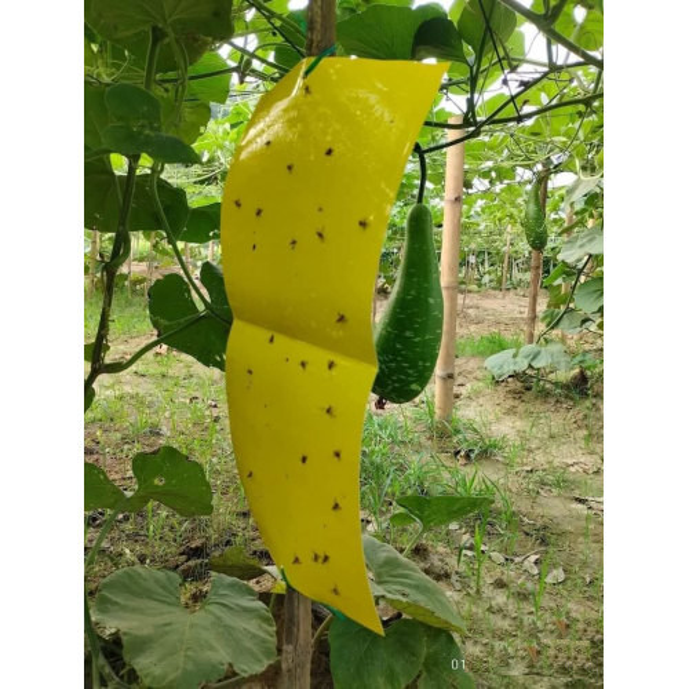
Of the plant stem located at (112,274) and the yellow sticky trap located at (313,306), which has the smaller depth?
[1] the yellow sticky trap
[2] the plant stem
1

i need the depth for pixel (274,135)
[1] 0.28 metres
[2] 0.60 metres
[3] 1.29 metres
2

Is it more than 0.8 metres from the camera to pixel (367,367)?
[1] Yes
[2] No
2

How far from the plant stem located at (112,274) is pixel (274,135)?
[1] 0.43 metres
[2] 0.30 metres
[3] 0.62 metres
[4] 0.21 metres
4

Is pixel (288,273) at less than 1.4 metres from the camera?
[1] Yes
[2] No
1

